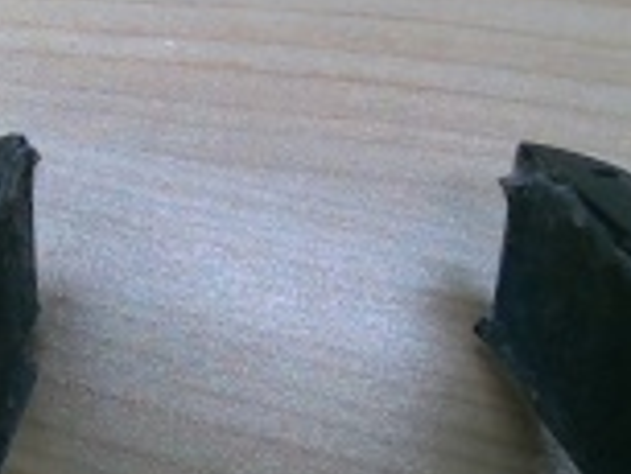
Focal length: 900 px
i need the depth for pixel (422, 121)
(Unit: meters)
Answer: Roughly 0.124 m.
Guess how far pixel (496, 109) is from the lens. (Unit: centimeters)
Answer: About 12.7 cm.
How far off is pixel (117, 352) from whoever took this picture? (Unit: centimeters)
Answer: The camera is 10.5 cm from pixel (117, 352).
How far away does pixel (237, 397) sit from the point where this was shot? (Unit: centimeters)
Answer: Somewhere near 10.5 cm.
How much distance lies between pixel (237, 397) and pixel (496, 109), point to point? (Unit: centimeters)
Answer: Looks like 5.4 cm.
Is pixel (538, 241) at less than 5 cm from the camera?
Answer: no
